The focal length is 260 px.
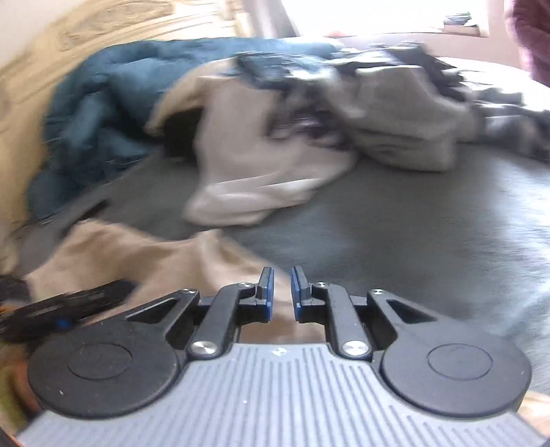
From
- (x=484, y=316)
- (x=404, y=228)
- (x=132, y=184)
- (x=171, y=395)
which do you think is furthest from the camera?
(x=132, y=184)

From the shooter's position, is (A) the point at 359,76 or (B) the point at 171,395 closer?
(B) the point at 171,395

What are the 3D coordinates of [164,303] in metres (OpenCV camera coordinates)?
(-0.041, 0.030, 0.079)

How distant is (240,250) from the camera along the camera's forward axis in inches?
9.19

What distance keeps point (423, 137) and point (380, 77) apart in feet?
0.26

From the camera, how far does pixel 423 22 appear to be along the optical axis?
1463mm

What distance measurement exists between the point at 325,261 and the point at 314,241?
0.03 metres

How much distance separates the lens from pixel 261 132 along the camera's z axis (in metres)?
0.33

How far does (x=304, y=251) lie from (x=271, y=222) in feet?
0.18

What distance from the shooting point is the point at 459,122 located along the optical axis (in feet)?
0.73

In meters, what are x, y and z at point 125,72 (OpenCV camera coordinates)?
(-0.498, -0.465, 0.613)

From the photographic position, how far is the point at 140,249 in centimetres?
22.5

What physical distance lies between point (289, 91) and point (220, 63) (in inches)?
7.91

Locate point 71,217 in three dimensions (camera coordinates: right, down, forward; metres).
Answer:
(-0.534, 0.001, 0.493)

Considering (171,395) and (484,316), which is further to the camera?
(484,316)

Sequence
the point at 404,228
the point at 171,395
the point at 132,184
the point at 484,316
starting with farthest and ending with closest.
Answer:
the point at 132,184
the point at 404,228
the point at 484,316
the point at 171,395

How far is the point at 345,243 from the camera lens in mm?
204

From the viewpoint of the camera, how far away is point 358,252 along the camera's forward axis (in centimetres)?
19.3

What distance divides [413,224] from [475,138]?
199 millimetres

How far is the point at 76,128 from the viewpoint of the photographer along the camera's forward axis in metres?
0.55

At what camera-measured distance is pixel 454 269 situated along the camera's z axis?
151 millimetres

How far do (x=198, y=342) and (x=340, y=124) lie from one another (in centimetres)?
28.7

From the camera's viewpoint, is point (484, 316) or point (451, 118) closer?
point (484, 316)
